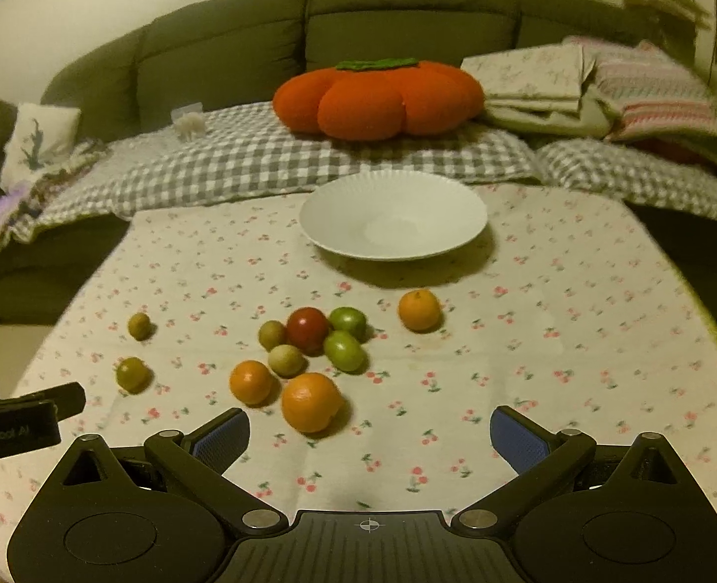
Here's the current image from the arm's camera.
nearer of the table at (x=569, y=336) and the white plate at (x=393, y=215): The table
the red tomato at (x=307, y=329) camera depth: 29.4 centimetres
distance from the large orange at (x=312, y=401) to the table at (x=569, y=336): 22.9 centimetres
